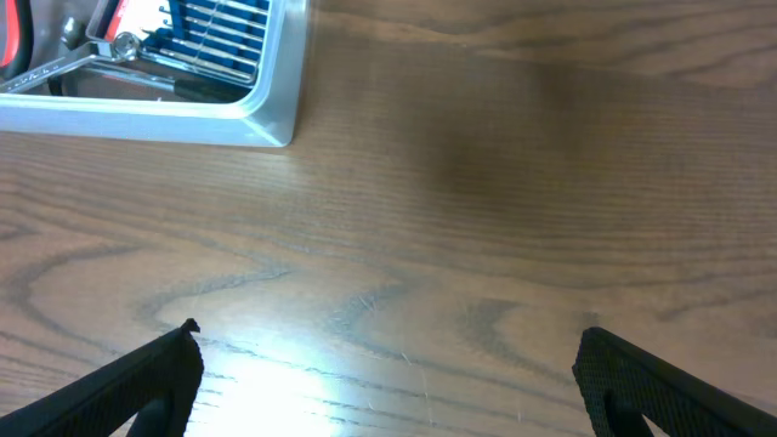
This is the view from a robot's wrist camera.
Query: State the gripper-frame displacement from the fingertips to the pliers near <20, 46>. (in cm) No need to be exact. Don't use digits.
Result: Twenty-eight centimetres left; seven centimetres up; twenty-five centimetres forward
